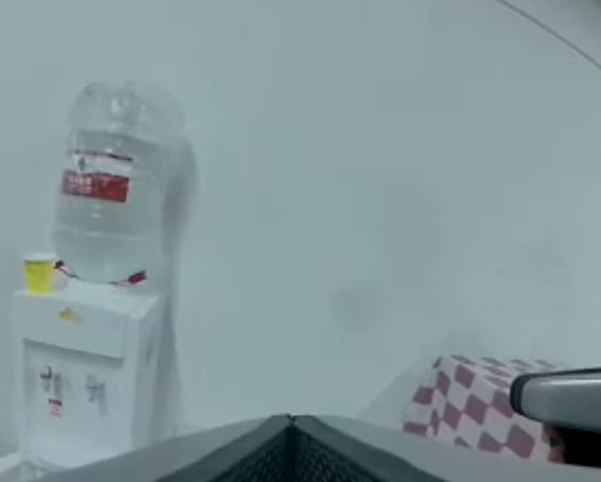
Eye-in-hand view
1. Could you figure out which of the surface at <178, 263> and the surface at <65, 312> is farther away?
the surface at <178, 263>
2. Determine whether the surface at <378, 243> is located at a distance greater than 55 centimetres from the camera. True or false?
true
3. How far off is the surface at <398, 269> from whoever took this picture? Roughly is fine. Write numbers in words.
one hundred five centimetres
